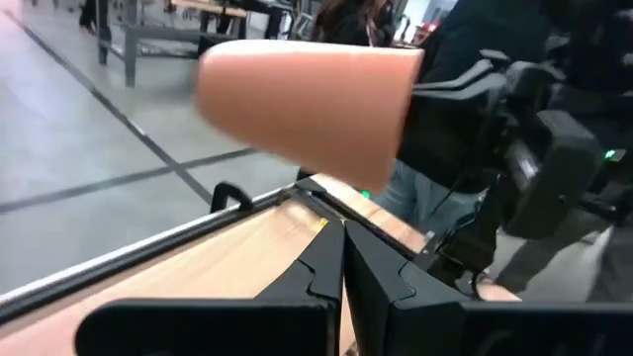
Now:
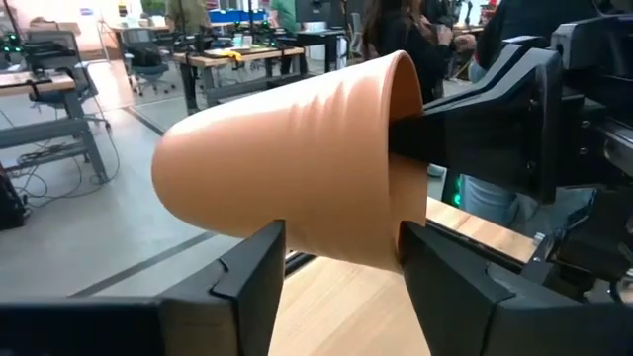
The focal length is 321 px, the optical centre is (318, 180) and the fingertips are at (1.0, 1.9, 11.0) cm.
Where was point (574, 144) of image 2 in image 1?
[493, 143]
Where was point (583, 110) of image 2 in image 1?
[507, 124]
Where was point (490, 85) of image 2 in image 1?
[460, 87]
